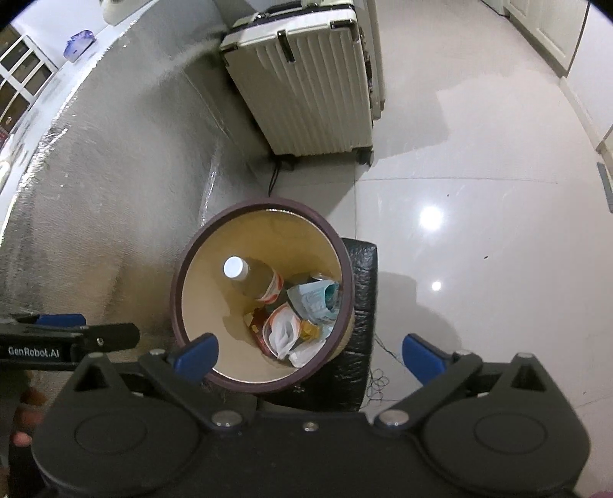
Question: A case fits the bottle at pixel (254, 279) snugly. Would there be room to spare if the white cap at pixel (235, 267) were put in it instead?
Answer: yes

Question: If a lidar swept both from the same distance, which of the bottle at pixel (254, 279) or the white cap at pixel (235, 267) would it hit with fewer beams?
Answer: the white cap

